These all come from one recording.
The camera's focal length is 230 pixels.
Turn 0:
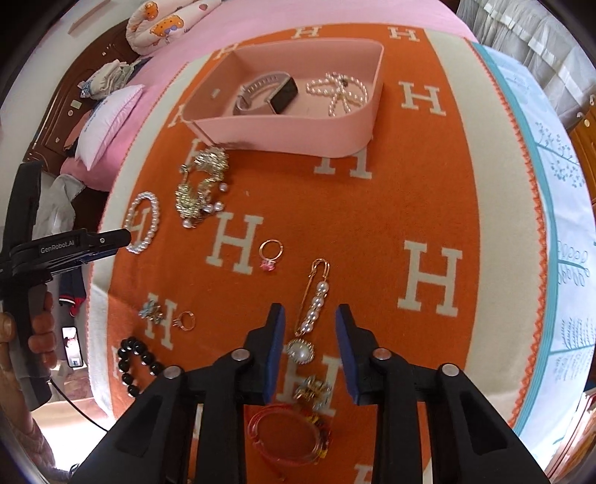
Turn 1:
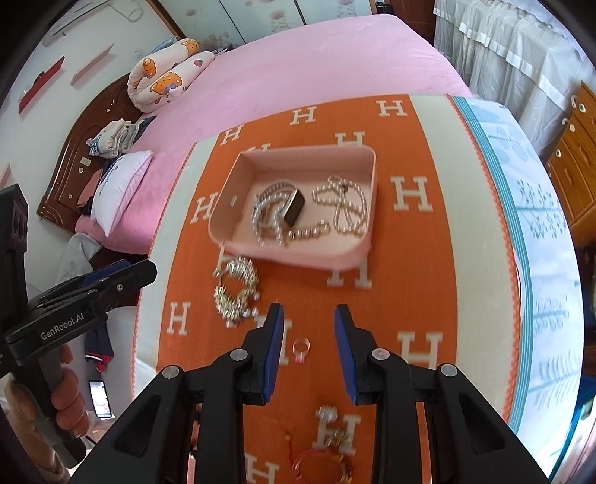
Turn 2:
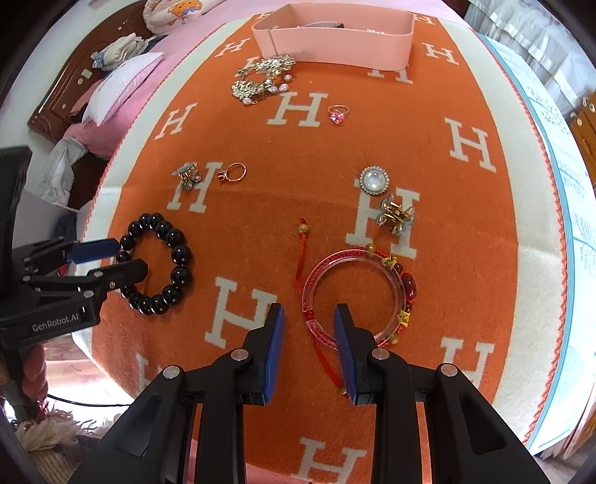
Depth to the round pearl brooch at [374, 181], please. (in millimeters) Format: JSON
{"estimate_mm": 159}
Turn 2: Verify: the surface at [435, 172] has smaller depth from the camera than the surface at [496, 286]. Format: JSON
{"estimate": false}
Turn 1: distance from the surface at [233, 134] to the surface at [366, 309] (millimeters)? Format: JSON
{"estimate_mm": 456}
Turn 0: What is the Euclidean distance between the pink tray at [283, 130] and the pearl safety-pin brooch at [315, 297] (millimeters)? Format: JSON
{"estimate_mm": 138}
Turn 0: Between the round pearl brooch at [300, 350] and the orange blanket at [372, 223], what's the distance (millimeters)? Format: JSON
{"estimate_mm": 114}
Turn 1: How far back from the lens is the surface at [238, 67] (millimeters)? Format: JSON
{"estimate_mm": 1063}
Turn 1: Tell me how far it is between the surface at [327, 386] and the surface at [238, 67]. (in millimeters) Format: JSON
{"estimate_mm": 1680}
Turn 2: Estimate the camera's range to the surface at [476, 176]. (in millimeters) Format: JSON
{"estimate_mm": 148}
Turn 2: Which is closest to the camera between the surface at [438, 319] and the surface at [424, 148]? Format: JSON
{"estimate": "surface at [438, 319]"}
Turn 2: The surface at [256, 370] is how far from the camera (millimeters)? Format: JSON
{"estimate_mm": 75}
